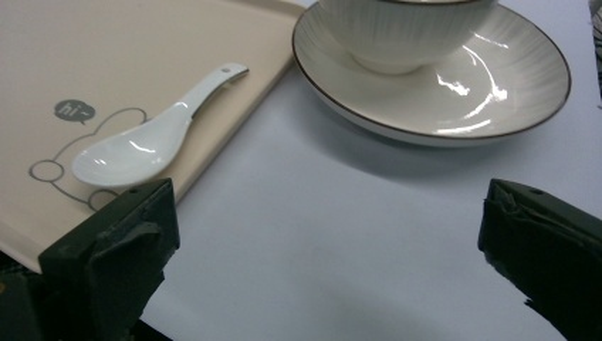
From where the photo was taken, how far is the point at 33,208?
16.8 centimetres

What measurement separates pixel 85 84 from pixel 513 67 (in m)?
0.32

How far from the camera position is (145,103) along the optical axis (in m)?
0.22

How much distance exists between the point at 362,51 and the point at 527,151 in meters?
0.13

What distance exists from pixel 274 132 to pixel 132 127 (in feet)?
0.31

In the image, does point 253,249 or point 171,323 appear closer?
point 171,323

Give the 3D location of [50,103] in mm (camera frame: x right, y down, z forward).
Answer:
(-177, -48, 217)

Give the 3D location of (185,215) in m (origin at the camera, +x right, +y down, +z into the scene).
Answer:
(-0.063, 0.025, 0.169)

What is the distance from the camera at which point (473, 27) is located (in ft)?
0.58

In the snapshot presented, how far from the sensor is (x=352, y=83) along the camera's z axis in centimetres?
22.2

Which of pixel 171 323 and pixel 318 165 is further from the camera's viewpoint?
pixel 318 165

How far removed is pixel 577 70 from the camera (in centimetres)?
25.4

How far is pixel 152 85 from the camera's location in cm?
22.8

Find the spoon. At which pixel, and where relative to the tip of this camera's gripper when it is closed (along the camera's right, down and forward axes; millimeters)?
(144, 147), offset (-99, -20, 65)

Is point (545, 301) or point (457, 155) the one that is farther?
point (457, 155)

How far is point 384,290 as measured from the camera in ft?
0.48

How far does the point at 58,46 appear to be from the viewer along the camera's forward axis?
257mm

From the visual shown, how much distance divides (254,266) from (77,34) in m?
0.27
